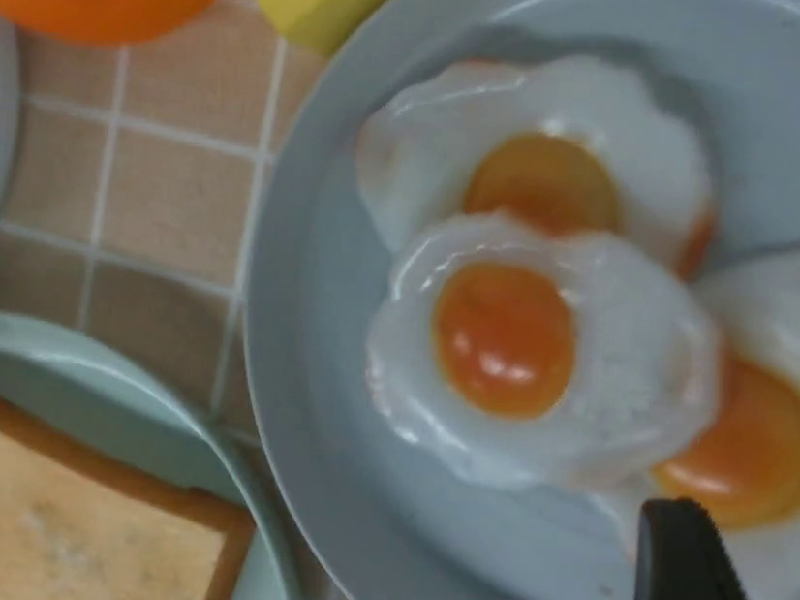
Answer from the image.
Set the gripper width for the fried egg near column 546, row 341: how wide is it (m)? approximately 0.087 m
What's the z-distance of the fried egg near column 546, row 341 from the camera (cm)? approximately 20.0 cm
